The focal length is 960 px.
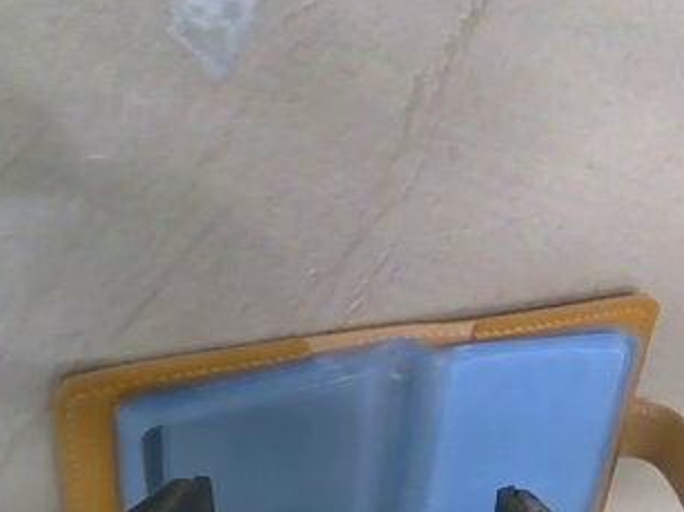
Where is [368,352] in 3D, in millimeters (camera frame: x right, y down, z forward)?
(7, 24, 233)

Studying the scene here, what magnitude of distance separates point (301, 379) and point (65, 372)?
5.3cm

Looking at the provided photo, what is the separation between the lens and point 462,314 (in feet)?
0.798

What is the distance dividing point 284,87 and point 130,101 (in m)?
0.030

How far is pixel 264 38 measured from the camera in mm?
191

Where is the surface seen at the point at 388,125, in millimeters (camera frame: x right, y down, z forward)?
(10, -28, 209)

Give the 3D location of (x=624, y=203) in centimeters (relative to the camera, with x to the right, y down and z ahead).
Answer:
(7.3, -1.3, 24.6)

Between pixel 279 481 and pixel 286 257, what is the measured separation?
5.9cm

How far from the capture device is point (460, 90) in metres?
0.212

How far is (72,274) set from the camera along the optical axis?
198 millimetres

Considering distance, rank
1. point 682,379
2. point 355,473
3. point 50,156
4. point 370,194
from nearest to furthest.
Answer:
point 50,156, point 370,194, point 355,473, point 682,379

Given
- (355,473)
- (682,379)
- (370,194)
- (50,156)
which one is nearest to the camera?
(50,156)

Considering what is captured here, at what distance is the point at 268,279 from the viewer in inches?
8.51

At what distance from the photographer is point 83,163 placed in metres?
0.189

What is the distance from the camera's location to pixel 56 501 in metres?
0.222

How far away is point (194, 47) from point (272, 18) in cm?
1.6

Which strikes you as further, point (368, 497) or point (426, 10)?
point (368, 497)

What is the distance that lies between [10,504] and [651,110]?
178 mm

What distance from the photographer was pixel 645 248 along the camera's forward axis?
25.6cm

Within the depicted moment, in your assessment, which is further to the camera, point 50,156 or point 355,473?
point 355,473

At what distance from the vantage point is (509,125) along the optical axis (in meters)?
0.221

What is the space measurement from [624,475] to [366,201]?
0.482ft

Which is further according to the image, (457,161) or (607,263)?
(607,263)
